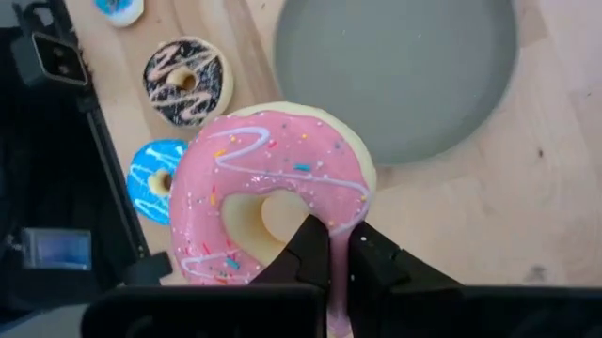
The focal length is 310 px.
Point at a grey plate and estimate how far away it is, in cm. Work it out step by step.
Location: (400, 64)
Endpoints: (278, 82), (507, 82)
Apparent span = 507 - 278 = 229 px
Real span ≈ 18.7 cm
Distance = focal length × real span / apparent span = 310 × 18.7 / 229 = 25.3 cm
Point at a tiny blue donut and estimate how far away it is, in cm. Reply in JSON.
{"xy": [157, 156], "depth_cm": 27.4}
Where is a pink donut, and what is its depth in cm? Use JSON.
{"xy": [278, 146], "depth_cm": 9.0}
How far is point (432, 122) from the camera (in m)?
0.252
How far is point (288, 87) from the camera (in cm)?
27.9
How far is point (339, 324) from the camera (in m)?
0.086
